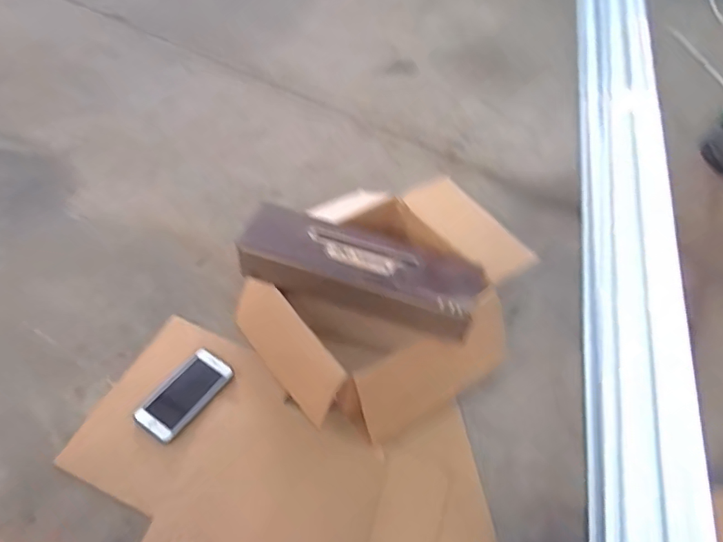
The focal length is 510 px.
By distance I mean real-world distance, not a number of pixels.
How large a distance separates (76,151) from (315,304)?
0.783 meters

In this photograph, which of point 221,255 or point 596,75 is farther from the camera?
point 596,75

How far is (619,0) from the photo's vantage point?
1.583m

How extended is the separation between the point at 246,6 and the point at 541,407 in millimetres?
1705

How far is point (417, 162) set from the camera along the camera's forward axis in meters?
1.326

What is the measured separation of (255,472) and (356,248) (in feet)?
1.234

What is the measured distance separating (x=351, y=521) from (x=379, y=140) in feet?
3.054

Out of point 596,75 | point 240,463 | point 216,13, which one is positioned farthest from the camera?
point 216,13

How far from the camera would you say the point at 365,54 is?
151.0 cm

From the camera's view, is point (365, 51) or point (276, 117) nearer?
point (276, 117)

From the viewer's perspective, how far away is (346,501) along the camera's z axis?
0.759 meters

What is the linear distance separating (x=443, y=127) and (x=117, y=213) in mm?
838

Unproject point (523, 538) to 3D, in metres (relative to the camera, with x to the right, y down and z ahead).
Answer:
(0.244, 0.403, 0.773)

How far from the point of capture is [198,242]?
3.450ft

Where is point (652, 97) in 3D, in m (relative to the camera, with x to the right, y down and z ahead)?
(0.699, -0.418, 1.235)

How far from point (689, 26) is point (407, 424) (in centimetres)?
226.9

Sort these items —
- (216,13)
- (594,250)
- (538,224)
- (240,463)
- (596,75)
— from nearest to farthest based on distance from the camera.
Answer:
1. (240,463)
2. (594,250)
3. (538,224)
4. (596,75)
5. (216,13)

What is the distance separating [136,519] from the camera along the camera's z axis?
29.87 inches

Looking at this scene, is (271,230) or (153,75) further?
(153,75)

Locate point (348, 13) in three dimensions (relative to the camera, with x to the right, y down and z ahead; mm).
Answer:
(-44, -892, 1782)

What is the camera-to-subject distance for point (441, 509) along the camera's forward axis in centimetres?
77.3

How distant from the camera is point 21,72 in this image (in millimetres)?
1377

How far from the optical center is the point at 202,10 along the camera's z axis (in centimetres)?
183.1
